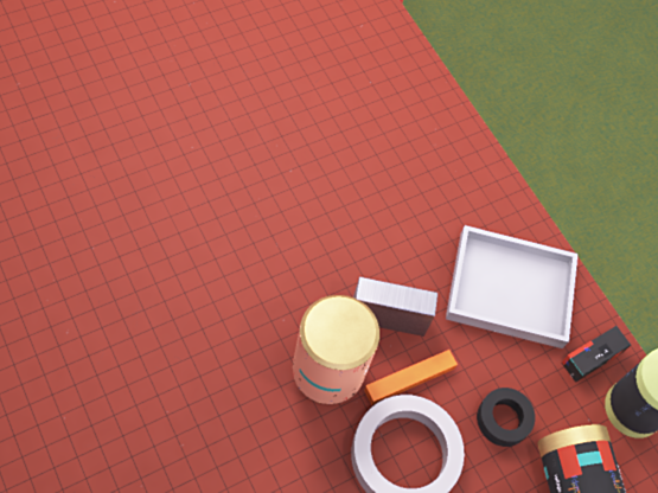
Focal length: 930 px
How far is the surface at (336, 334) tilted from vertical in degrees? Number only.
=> 90
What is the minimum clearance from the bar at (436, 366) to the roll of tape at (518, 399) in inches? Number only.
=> 1.7
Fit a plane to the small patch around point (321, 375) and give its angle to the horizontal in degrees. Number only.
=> 90
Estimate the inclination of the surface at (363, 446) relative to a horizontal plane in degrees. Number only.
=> 0
